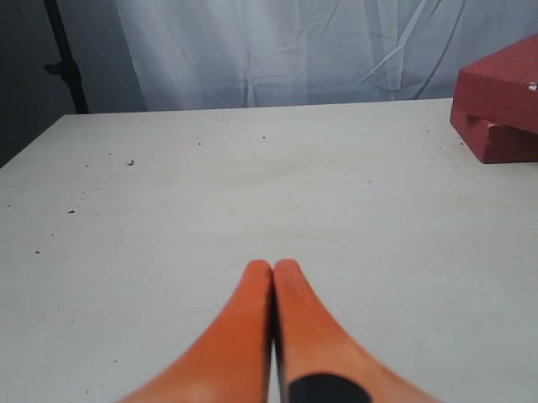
Q: Please find the distance between the brick @ [496, 143] and the gripper's fingertips. [centimetres]
A: 44.1
